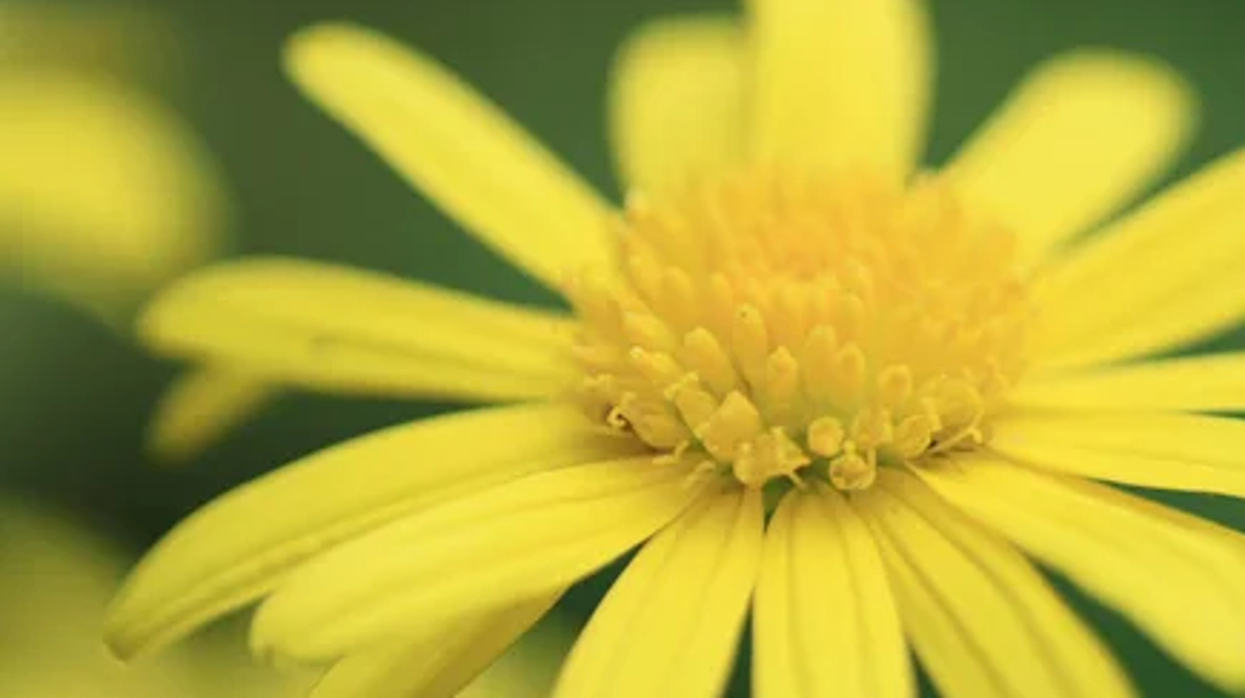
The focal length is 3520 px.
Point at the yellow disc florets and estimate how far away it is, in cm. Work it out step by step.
Pixel: (802, 324)
Edge pixels: (579, 336), (1026, 318)
Span in pixels = √((1026 − 579)² + (336 − 318)²) = 447 px
Real span ≈ 1.7 cm
Distance = focal length × real span ÷ span in pixels = 3520 × 1.7 ÷ 447 = 13.4 cm
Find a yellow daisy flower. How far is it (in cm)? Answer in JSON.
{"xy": [831, 424], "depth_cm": 12.8}
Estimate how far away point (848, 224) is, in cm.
13.8
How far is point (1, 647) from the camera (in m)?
0.17
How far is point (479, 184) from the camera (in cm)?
14.5
